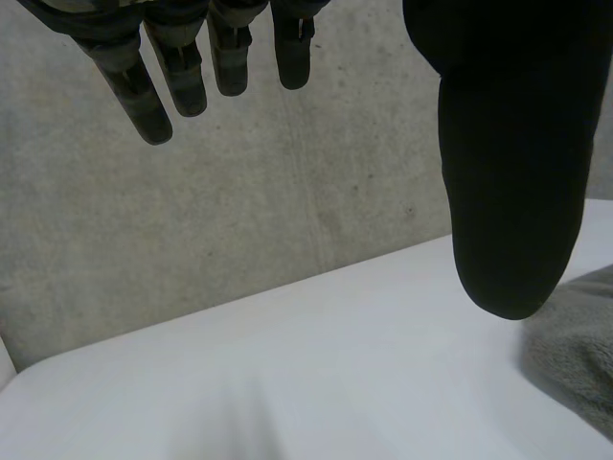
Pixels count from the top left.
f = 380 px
Tell which is farther away: pixel (274, 438) or pixel (123, 377).
Options: pixel (123, 377) | pixel (274, 438)
Answer: pixel (123, 377)
How far from the camera would you say pixel (580, 253) is?
Options: 95.1 cm | 36.2 cm | 58.7 cm
Answer: 58.7 cm
If you stretched a string from pixel (255, 409) straight to pixel (123, 377), how long would it be?
Options: 23.8 cm | 51.0 cm
Answer: 23.8 cm
the depth at pixel (255, 409)?
Options: 16.3 cm | 10.6 cm | 25.2 cm | 38.9 cm
Answer: 38.9 cm
Do you think pixel (294, 415) or pixel (360, 174) is closer to the camera?
Options: pixel (294, 415) | pixel (360, 174)
Answer: pixel (294, 415)
What's the range from the camera to pixel (93, 65)?
Options: 96.3 cm | 59.6 cm
Answer: 59.6 cm
